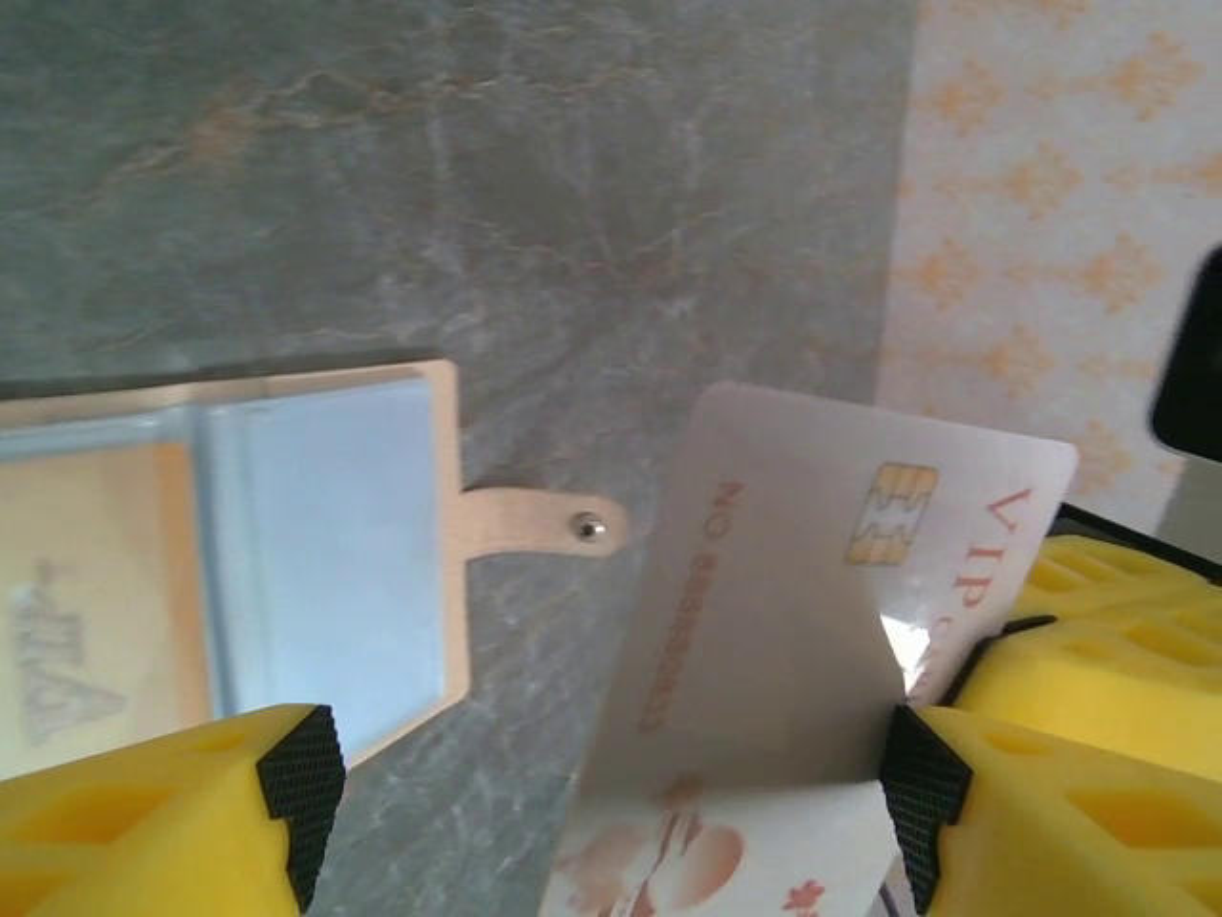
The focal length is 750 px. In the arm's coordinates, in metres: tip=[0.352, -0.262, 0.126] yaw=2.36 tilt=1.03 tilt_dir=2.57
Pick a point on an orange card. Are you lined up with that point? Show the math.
Orange card: pixel (77, 621)
Where the gripper would land, going straight down: (611, 738)
Gap right in the picture ≈ -0.018 m
Gap up in the picture ≈ -0.003 m
Picture right, in the arm's axes = (cos(yaw), sin(yaw)) = (cos(2.36), sin(2.36)) = (-0.710, 0.704)
Picture up, in the arm's axes = (-sin(yaw), cos(yaw)) = (-0.704, -0.710)
Move = gap right * picture right + gap up * picture up = -0.018 * (-0.710, 0.704) + (-0.003) * (-0.704, -0.710) = (0.015, -0.011) m
Target = tip + move = (0.352, -0.262) + (0.015, -0.011) = (0.367, -0.273) m
Length of the move = sqrt(0.015^2 + (-0.011)^2) = 0.019 m
Lined up (within 0.02 m)? 0.019 < 0.02, so yes
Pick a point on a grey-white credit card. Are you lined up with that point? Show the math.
Grey-white credit card: pixel (821, 612)
Where the gripper would land, going straight down: (611, 738)
Gap right in the picture ≈ 0.011 m
Gap up in the picture ≈ 0.018 m
Picture right, in the arm's axes = (cos(yaw), sin(yaw)) = (cos(2.36), sin(2.36)) = (-0.710, 0.704)
Picture up, in the arm's axes = (-sin(yaw), cos(yaw)) = (-0.704, -0.710)
Move = gap right * picture right + gap up * picture up = 0.011 * (-0.710, 0.704) + 0.018 * (-0.704, -0.710) = (-0.020, -0.005) m
Target = tip + move = (0.352, -0.262) + (-0.020, -0.005) = (0.332, -0.267) m
Length of the move = sqrt((-0.020)^2 + (-0.005)^2) = 0.021 m
Lined up (within 0.02 m)? 0.021 >= 0.02, so no
